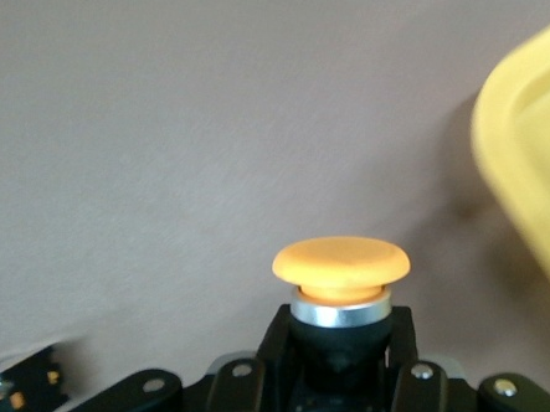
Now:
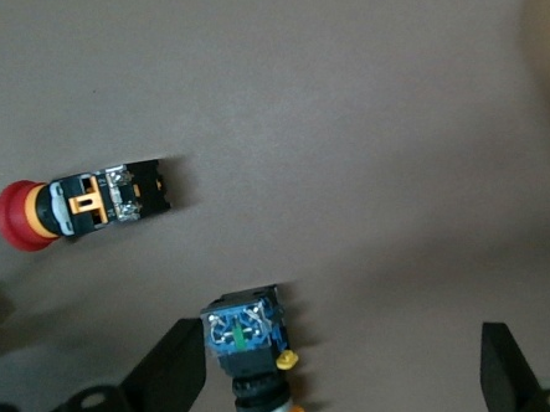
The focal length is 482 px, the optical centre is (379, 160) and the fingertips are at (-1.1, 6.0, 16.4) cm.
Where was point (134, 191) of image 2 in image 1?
[13, 403]
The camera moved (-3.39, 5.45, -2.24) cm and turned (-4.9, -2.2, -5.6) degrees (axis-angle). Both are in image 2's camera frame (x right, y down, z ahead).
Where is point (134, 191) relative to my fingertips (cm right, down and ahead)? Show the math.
In image 1: (13, 403)
Lens distortion: small
Without the rotation = (13, 403) rotated by (4.9, 2.2, 5.6) degrees = (35, 314)
Parallax in y = 314 - 191 = 123 px
Pixels from centre = 314 - 160 = 154 px
Depth = (focal length * move down - pixels from centre * move ahead) / parallax = (482 * 5.45 - 154 * (-2.24)) / 123 = (2626.9 - (-344.96)) / 123 = 2971.86 / 123 = 24.2 cm
Right of the camera = (x - centre x) * depth / focal length = (134 - 379) * 24.2 / 482 = -12.3 cm
Down from the camera = (y - centre y) * depth / focal length = (191 - 160) * 24.2 / 482 = 1.6 cm
From the fingertips = (right, down, depth) - fingertips = (-12.3, 1.6, 24.2) - (-1.1, 6.0, 16.4) = (-11.2, -4.4, 7.8) cm
Between the fingers? no
